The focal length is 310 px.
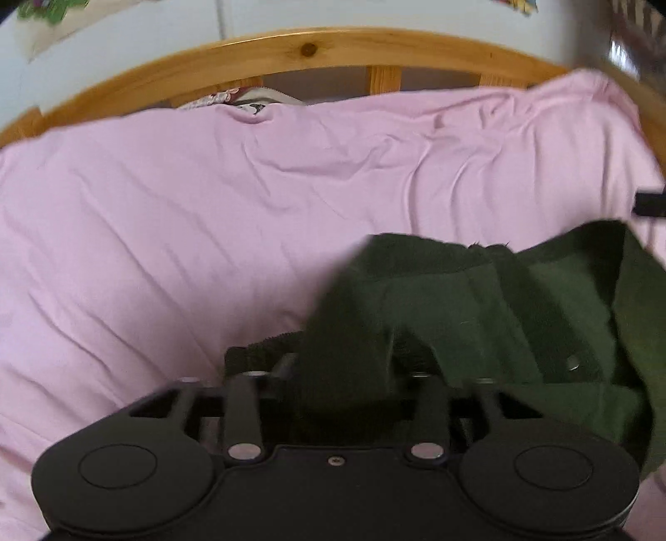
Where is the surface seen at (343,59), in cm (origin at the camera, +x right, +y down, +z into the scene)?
(0.6, -29.1, 32.6)

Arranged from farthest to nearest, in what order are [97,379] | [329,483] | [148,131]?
[148,131] > [97,379] > [329,483]

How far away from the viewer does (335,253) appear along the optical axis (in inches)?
11.62

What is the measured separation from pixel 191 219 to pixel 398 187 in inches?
8.67

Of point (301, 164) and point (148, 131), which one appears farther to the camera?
point (301, 164)

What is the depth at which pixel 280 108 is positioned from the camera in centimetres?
32.8

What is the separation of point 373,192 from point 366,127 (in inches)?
4.11

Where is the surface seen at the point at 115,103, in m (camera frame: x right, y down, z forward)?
(-0.283, -0.229, 0.264)

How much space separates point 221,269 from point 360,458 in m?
0.229

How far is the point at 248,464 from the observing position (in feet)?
0.178

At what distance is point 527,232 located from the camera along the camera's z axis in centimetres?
32.2

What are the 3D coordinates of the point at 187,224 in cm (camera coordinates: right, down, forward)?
(-13.2, -5.2, 24.5)

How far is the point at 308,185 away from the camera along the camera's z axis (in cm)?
31.8

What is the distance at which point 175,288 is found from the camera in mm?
221

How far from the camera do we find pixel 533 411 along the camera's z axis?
0.071 metres

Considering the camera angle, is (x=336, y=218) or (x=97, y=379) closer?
(x=97, y=379)

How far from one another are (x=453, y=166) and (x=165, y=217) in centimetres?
32.3

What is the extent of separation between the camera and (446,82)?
385 millimetres

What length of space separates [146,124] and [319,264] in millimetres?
234

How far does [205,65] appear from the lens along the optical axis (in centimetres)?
28.0

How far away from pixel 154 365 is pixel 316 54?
1.255 ft

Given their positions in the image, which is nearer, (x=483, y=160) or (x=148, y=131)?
(x=148, y=131)

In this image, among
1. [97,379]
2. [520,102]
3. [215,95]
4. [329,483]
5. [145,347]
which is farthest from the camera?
[520,102]
